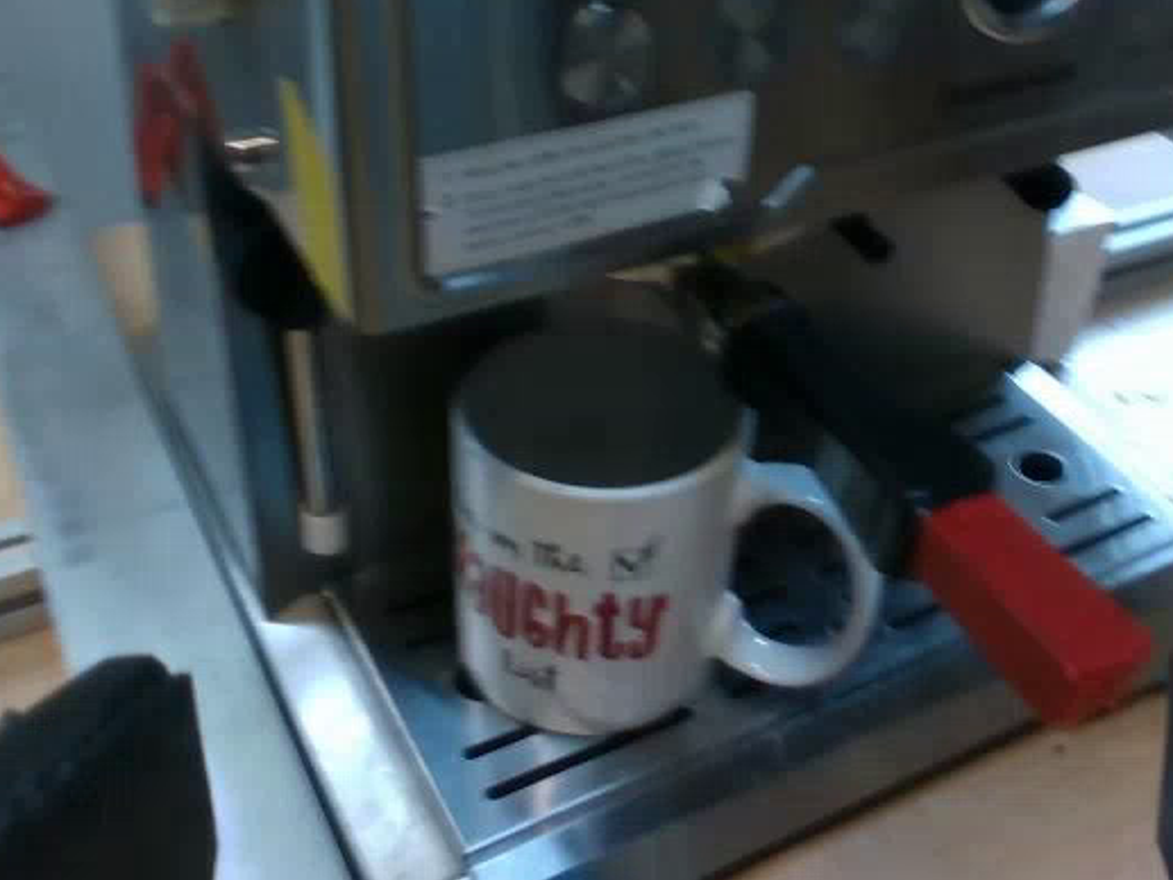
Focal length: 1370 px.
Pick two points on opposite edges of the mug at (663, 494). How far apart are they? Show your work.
True size ≈ 11.0 cm
Endpoints: (654, 332), (675, 706)
Size in the image = √((675 - 654)² + (706 - 332)²) = 375 px
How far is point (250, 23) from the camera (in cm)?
27.5
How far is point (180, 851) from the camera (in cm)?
11.4
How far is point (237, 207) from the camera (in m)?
0.36
